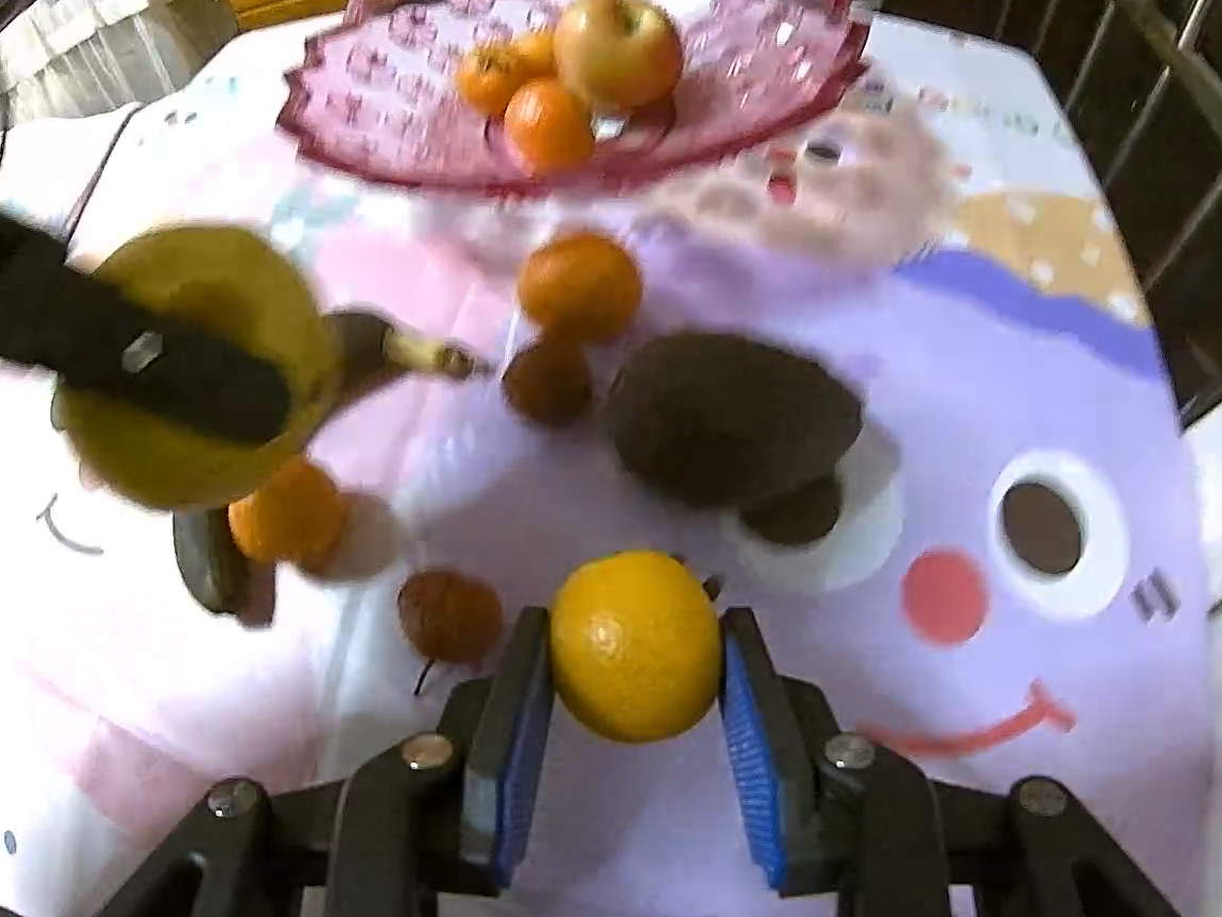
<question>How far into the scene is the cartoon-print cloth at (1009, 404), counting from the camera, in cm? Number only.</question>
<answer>22.9</answer>
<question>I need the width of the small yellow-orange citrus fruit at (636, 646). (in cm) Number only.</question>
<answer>2.8</answer>
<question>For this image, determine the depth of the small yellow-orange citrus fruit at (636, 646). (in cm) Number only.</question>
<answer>9.9</answer>
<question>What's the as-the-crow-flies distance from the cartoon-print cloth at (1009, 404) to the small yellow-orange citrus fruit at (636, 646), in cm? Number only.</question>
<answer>20.3</answer>
